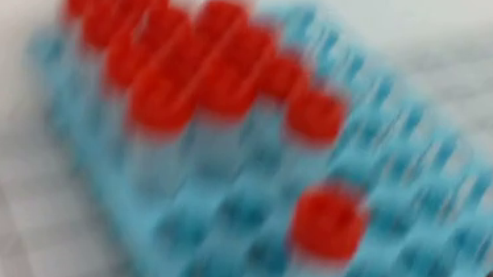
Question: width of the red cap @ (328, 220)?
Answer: 2.7 centimeters, roughly.

